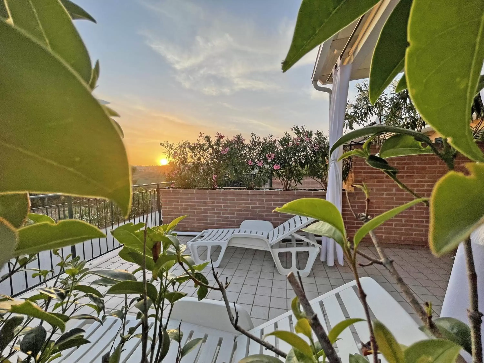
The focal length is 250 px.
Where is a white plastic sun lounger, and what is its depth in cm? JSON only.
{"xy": [260, 242], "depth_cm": 313.6}
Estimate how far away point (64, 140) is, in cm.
63.6
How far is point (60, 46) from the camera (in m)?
0.75
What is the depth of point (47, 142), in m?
0.64
